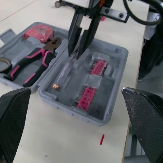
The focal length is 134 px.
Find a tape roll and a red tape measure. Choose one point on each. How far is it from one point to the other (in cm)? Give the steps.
Tape roll: at (1, 65), depth ≈ 25.4 cm
Red tape measure: at (36, 33), depth ≈ 31.5 cm
Difference across the image ≈ 9.9 cm
Depth difference = 31.5 - 25.4 = 6.1 cm
Total distance = sqrt(difference across the image^2 + depth difference^2) = sqrt(9.9^2 + 6.1^2) = 11.6 cm
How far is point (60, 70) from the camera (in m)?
0.25
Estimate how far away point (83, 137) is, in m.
0.19
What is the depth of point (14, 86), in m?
0.22
